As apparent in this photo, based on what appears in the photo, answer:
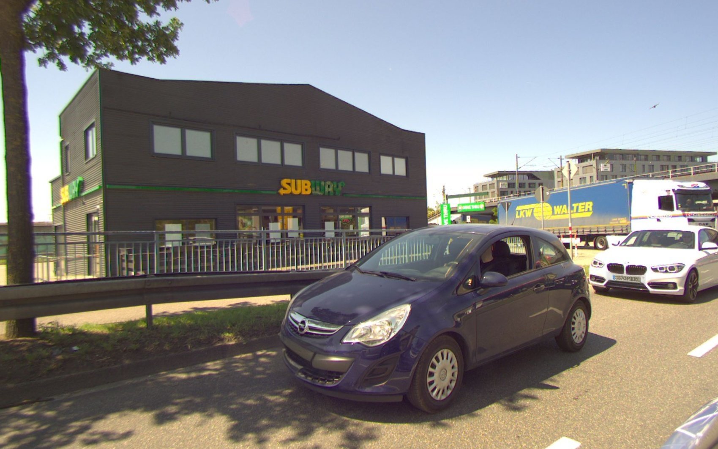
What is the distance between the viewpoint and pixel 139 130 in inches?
588

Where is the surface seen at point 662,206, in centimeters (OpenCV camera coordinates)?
(1608, -94, 2242)

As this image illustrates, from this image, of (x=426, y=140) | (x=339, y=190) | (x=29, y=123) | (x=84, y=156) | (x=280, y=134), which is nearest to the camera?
(x=29, y=123)

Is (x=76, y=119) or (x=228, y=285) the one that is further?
(x=76, y=119)

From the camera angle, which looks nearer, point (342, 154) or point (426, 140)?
point (342, 154)

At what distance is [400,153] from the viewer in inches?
973

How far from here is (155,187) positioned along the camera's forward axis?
1516 centimetres

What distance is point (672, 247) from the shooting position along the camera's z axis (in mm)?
8560

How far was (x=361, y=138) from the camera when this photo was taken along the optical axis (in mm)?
22526

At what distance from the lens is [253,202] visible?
1801cm

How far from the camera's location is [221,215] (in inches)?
666

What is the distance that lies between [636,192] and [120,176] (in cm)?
2583

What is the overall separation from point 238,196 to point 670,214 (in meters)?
21.6

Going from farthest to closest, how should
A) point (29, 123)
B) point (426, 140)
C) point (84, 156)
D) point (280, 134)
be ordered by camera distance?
1. point (426, 140)
2. point (280, 134)
3. point (84, 156)
4. point (29, 123)

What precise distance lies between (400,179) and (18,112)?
21.2m

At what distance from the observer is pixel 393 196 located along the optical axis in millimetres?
24047

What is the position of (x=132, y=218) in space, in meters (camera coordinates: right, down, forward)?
(-7.96, -0.21, 14.68)

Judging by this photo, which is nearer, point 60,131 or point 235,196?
point 235,196

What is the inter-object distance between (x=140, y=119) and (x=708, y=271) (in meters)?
16.7

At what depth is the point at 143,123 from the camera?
15005 millimetres

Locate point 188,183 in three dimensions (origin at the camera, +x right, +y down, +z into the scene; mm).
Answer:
(-6563, -1511, 16046)

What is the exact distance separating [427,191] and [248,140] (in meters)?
12.5

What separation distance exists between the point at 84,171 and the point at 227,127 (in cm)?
559
